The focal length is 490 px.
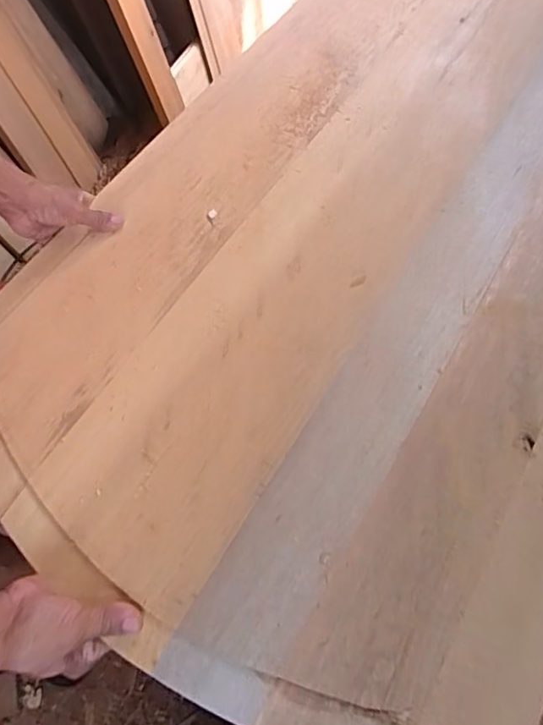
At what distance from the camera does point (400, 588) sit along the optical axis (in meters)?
0.48

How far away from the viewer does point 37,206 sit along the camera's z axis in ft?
1.84

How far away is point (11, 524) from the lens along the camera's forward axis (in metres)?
0.50

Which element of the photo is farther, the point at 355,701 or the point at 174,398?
the point at 174,398

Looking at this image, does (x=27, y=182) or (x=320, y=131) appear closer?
(x=27, y=182)

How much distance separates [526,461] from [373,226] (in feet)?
1.07

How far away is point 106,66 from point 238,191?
1236 mm

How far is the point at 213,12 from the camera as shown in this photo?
4.619ft

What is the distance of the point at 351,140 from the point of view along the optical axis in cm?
67.3

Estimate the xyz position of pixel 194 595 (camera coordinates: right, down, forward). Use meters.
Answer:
(-0.071, 0.208, 0.477)

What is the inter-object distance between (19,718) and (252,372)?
85.4cm

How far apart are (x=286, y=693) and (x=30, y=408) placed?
37.1 cm

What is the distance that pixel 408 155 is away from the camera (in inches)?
26.01

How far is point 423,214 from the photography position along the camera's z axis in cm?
63.0

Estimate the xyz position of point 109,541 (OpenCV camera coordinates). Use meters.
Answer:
(-0.157, 0.165, 0.492)

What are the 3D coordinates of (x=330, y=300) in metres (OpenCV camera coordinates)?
(0.070, -0.082, 0.584)

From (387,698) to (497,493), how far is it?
0.21 metres

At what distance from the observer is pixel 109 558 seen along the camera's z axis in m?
0.49

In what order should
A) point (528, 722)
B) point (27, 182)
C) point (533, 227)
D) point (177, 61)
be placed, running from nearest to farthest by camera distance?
point (528, 722)
point (27, 182)
point (533, 227)
point (177, 61)

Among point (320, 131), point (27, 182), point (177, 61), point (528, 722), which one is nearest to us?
point (528, 722)

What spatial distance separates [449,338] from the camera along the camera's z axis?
56.2cm

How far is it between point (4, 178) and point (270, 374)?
1.211ft
